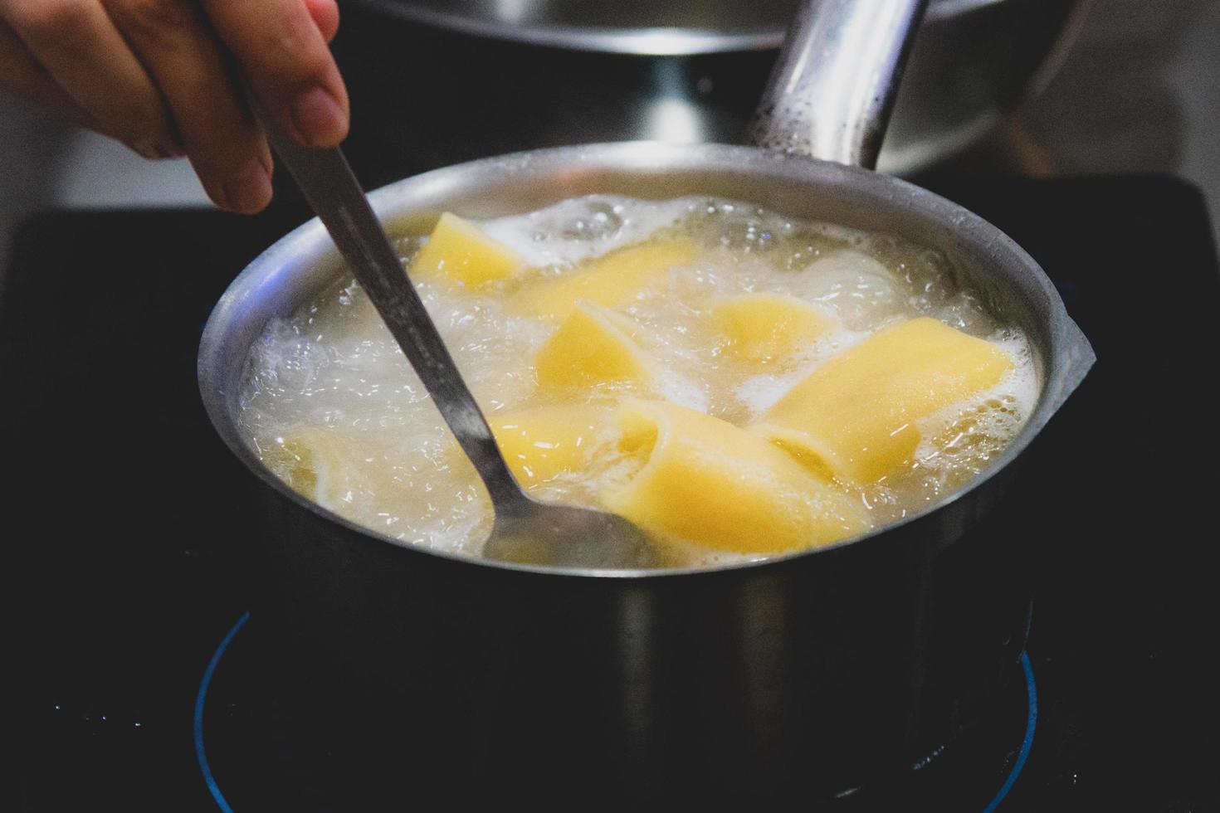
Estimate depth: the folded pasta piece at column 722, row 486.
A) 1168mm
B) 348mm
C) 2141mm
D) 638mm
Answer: B
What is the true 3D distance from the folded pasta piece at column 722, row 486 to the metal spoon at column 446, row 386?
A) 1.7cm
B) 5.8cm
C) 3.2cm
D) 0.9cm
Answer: B
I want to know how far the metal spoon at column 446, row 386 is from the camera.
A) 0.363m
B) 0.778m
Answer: A
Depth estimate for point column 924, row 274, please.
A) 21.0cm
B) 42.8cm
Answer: B
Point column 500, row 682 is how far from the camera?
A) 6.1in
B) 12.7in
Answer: B
